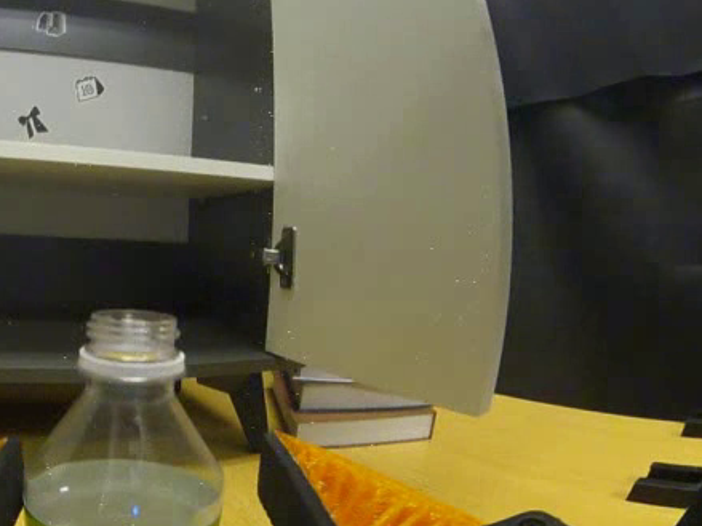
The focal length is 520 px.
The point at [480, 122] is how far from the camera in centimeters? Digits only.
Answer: 29.1
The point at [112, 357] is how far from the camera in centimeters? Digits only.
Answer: 12.4
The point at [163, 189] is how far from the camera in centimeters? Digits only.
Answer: 52.5
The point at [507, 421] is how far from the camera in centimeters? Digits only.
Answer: 64.9
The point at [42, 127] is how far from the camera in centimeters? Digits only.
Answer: 55.1
